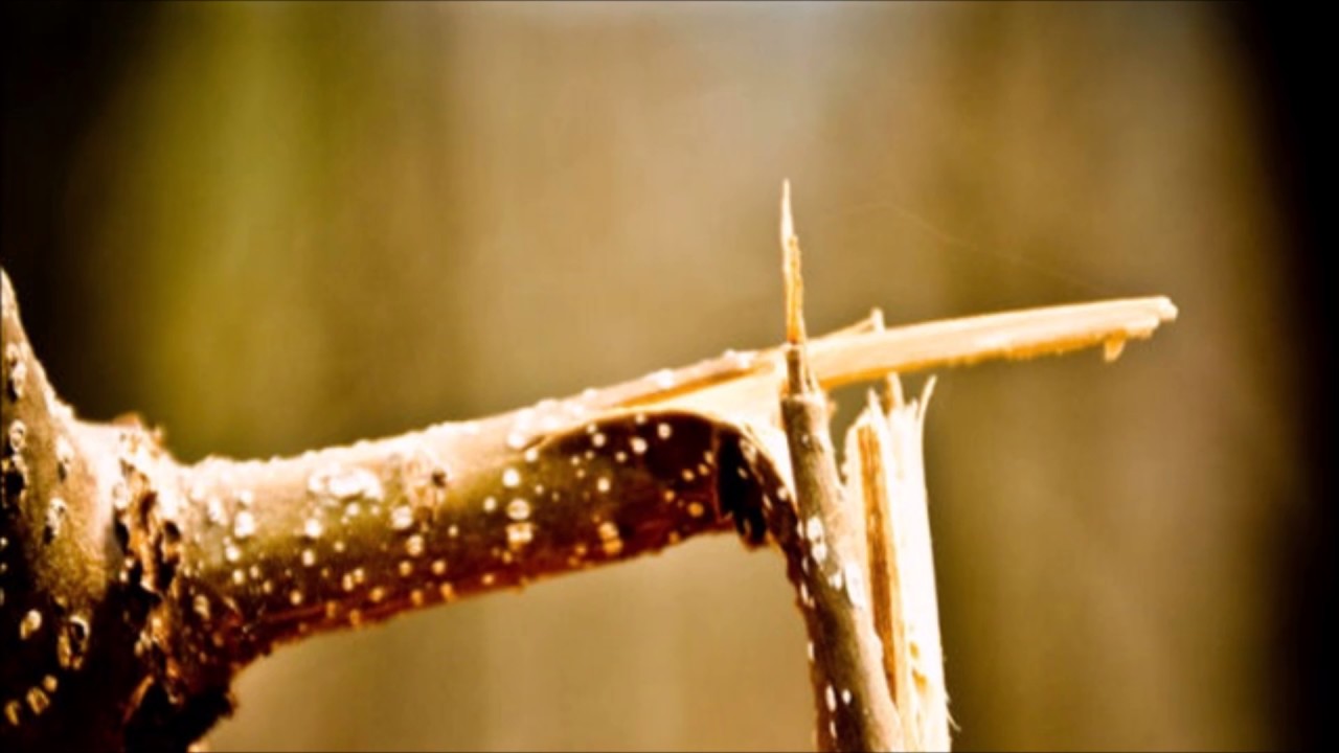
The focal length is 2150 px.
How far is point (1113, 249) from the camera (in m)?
0.233
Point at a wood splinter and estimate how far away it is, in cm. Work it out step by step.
Location: (831, 552)
Endpoints: (787, 186), (859, 749)
Size in the image = √((859 − 787)² + (749 − 186)²) = 568 px
Actual size ≈ 5.0 cm
Distance from the camera = focal length × actual size ÷ size in the image = 2150 × 5.0 ÷ 568 = 18.9 cm
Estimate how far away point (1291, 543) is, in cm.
22.7
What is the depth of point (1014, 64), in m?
0.239
